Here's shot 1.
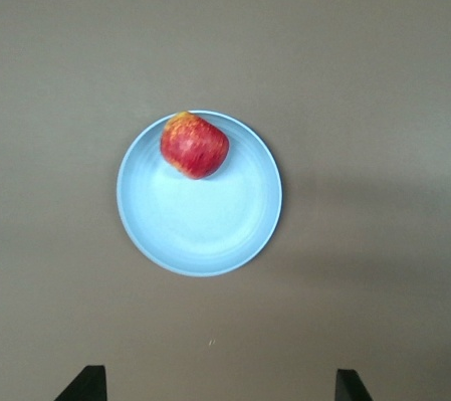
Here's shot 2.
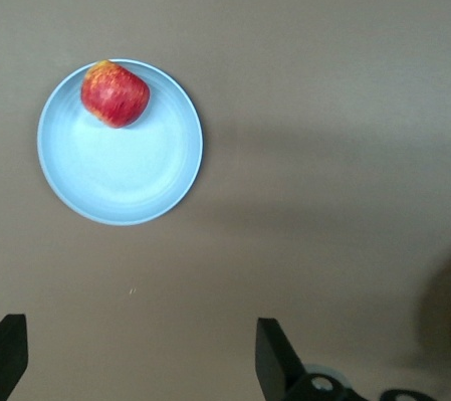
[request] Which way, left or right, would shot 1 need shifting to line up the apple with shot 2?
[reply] left
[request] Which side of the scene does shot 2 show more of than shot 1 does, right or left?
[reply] right
